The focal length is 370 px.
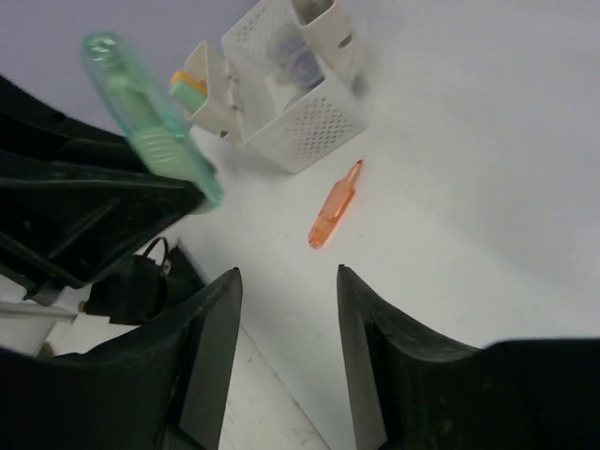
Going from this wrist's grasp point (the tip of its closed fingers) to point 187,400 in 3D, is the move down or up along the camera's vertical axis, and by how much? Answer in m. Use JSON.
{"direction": "down", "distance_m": 0.018}

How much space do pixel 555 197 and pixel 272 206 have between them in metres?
0.325

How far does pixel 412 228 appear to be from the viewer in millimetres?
387

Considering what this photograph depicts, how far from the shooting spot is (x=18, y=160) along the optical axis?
0.156 metres

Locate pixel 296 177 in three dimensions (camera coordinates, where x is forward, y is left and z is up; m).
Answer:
(0.499, 0.007, 0.067)

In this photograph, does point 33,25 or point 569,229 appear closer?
point 569,229

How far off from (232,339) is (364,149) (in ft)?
1.186

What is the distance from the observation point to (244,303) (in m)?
0.495

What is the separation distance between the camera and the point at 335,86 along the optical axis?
390 mm

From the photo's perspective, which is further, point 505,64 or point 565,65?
point 505,64

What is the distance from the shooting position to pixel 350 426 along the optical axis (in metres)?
0.371

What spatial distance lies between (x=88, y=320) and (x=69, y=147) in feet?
2.171

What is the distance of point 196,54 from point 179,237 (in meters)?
0.285

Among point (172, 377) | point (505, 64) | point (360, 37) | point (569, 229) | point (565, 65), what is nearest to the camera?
point (172, 377)

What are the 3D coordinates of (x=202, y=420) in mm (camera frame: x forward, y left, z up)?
(91, 25, -48)

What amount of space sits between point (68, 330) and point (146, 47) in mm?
576

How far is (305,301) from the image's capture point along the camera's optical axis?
0.441 metres

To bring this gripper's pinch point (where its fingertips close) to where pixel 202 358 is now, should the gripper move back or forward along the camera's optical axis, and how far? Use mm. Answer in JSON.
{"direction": "back", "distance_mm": 60}

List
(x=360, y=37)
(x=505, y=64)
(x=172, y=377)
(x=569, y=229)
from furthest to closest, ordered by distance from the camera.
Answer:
(x=360, y=37), (x=505, y=64), (x=569, y=229), (x=172, y=377)

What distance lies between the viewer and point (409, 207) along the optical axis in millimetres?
395

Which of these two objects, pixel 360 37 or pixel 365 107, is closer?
pixel 365 107

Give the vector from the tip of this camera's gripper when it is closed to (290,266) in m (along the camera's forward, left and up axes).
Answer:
(0.318, 0.010, -0.030)

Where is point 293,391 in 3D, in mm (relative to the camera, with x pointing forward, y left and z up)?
(419, 9, -186)

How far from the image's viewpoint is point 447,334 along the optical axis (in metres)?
0.340

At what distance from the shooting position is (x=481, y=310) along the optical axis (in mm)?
329

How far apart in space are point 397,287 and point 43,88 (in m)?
0.581

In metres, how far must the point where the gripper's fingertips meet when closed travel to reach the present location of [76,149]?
0.120
